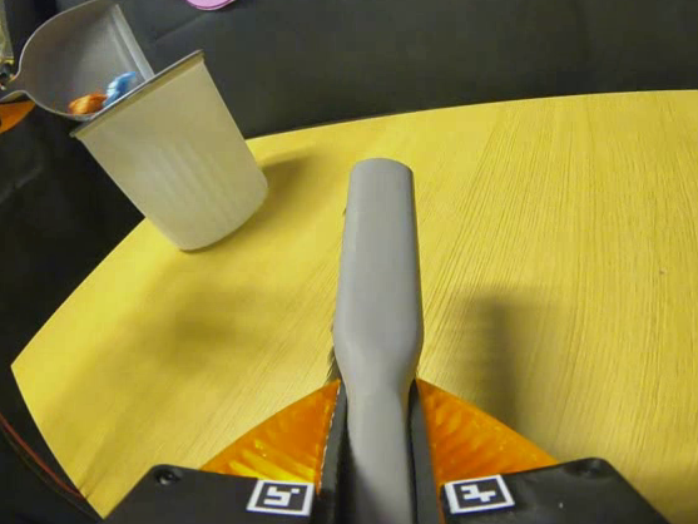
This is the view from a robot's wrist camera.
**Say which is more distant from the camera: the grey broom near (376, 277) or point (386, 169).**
point (386, 169)

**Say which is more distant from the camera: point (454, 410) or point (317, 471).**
point (454, 410)

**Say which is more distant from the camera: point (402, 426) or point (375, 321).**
point (375, 321)

